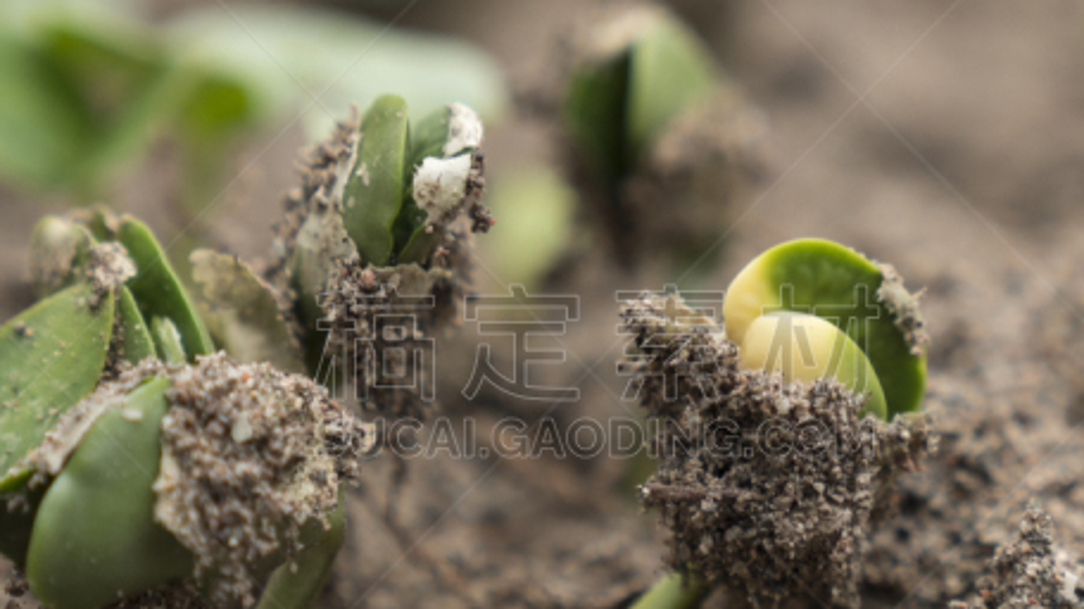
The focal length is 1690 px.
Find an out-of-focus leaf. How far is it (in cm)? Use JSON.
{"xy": [333, 63], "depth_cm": 15.6}
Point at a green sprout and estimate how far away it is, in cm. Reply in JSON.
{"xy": [139, 79], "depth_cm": 14.6}
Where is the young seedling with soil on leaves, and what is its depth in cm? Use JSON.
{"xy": [174, 431], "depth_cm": 9.2}
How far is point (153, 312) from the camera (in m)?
0.10
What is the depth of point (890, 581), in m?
0.12
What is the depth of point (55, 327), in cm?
10.1
